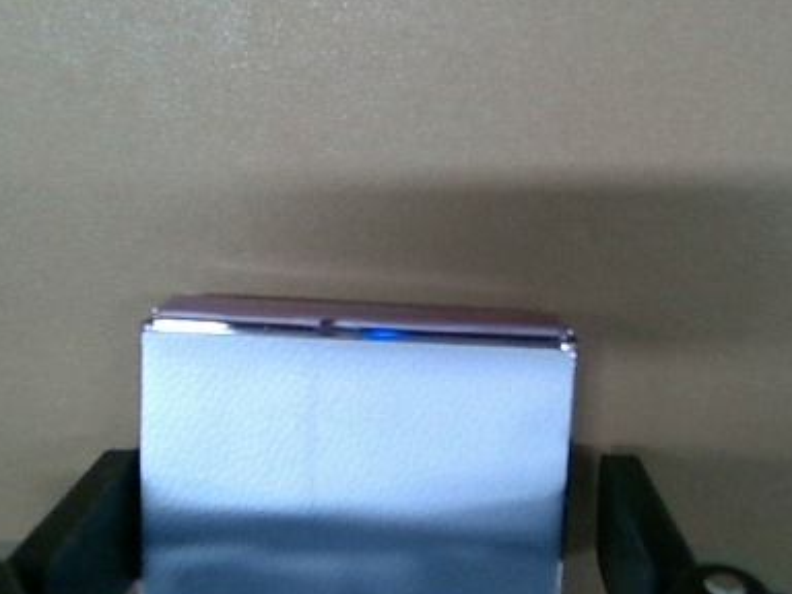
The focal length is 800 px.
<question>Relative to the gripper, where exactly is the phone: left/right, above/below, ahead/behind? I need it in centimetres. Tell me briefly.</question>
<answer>Estimate: 0.3 cm to the left, 1.7 cm up and 2.8 cm back.</answer>
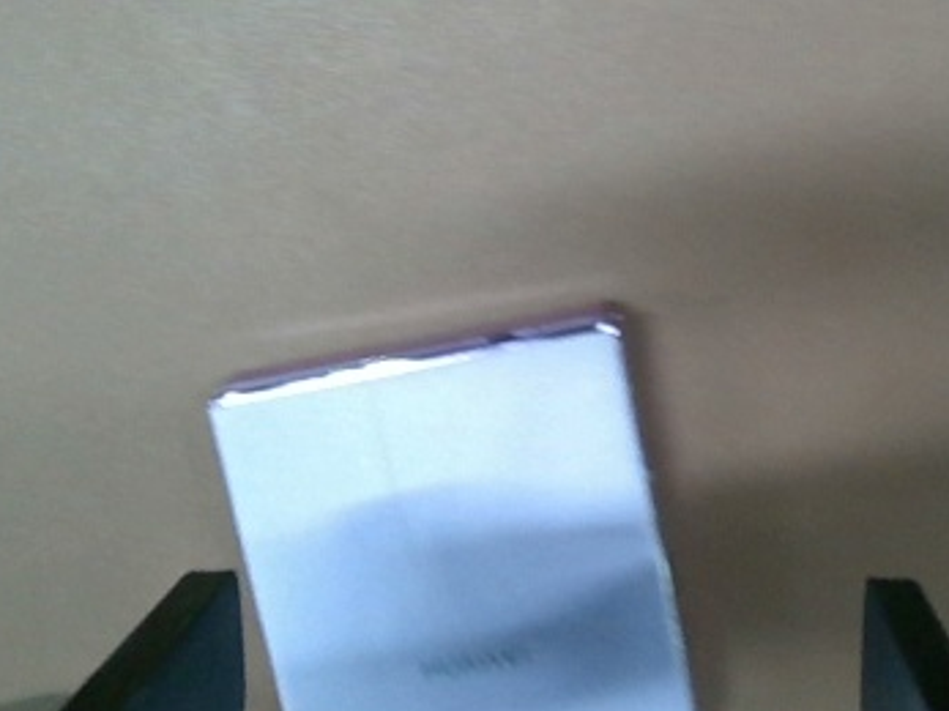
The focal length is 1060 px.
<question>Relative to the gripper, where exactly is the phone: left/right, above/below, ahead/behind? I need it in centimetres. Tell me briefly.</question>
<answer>Estimate: 2.2 cm to the left, 0.6 cm up and 2.4 cm forward.</answer>
